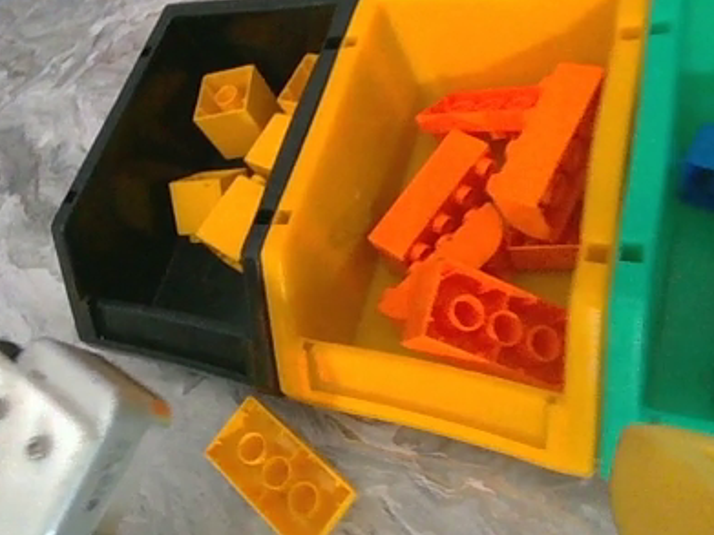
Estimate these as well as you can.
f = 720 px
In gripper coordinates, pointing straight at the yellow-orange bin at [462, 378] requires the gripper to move down.
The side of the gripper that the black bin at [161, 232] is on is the left.
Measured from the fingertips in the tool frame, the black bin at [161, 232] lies 6.6 cm left, 11.2 cm down and 27.5 cm forward.
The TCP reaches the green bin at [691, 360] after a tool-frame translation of 14.8 cm right, 9.1 cm down and 13.6 cm forward.
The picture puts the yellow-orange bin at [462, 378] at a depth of 24.8 cm.
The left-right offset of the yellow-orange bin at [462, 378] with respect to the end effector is 6.2 cm right.
